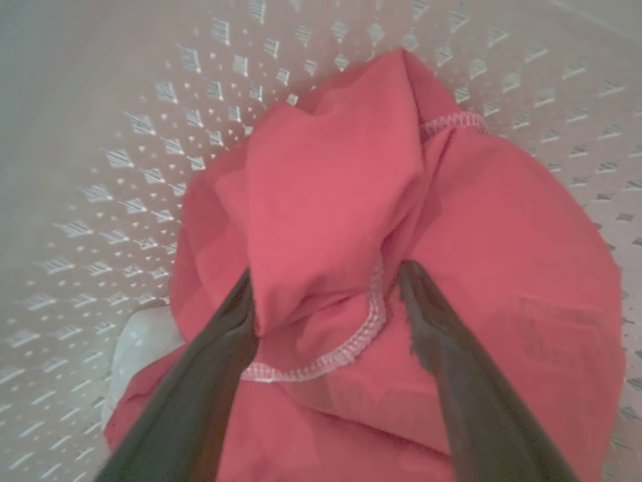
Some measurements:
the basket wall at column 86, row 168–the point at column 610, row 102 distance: 38.8cm
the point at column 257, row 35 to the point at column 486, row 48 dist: 17.3cm
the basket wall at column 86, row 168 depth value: 24.6cm
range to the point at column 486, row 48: 22.6cm
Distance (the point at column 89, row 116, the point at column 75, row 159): 3.5cm
